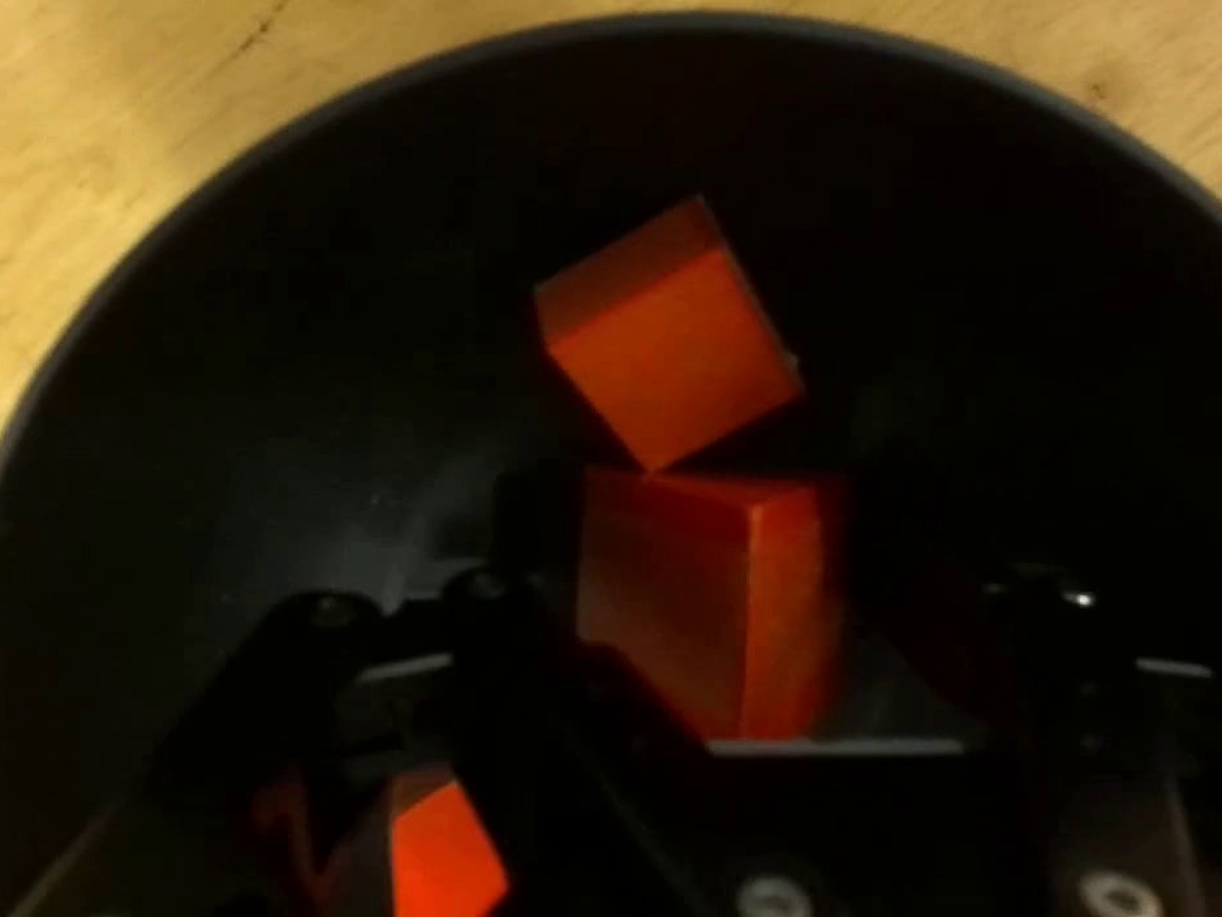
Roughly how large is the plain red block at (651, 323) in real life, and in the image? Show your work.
Physical span ~ 3.4 cm
Edge pixels: (609, 246), (716, 439)
Apparent span = sqrt((716 - 609)**2 + (439 - 246)**2) = 221 px
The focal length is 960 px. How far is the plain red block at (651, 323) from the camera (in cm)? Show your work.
Depth = focal length * physical span / apparent span = 960 * 3.4 / 221 = 14.8 cm
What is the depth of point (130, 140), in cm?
17.2
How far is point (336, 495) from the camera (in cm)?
16.5
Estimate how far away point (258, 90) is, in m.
0.17
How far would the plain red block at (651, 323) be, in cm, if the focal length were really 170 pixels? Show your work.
Depth = focal length * physical span / apparent span = 170 * 3.4 / 221 = 2.6 cm
